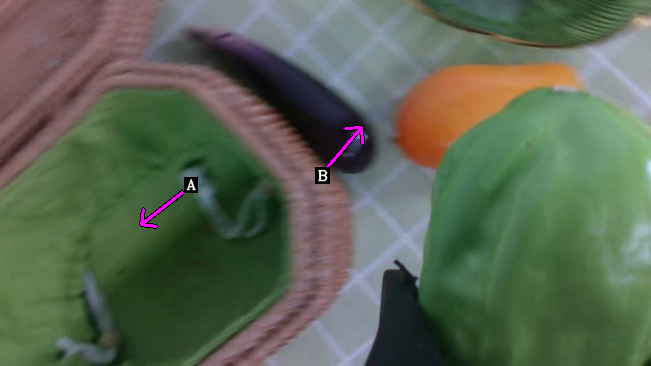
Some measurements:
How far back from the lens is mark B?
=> 29.9 cm
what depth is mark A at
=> 34.9 cm
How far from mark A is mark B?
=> 18.4 cm
